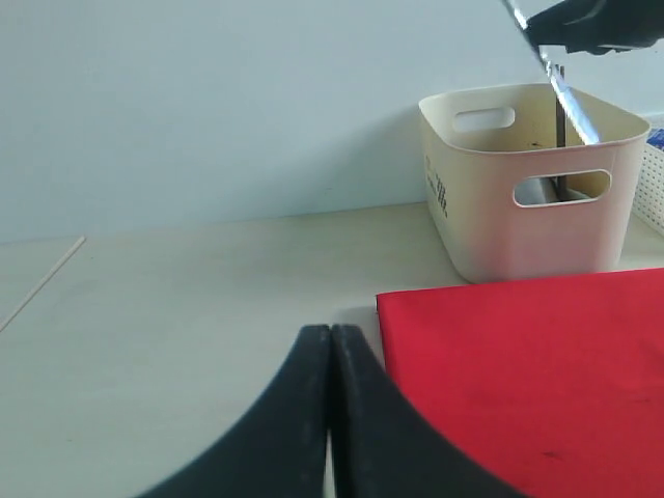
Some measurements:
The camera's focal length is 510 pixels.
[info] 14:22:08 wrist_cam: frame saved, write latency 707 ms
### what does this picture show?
a robot gripper's view of a light table with a flat red cloth or mat and a cream bin on it.

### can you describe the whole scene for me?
a pale tabletop sits against a plain light wall, with a red cloth or mat on the right and a cream bin with cut-out handles behind it. dark gripper fingers poke in from the bottom, and a dark and silvery thing hangs in at the top right. there's also a thin pale strip over on the left.

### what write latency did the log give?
707 ms

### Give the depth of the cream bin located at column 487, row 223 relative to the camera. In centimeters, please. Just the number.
45.5

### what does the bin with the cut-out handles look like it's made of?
plastic, by the look of it

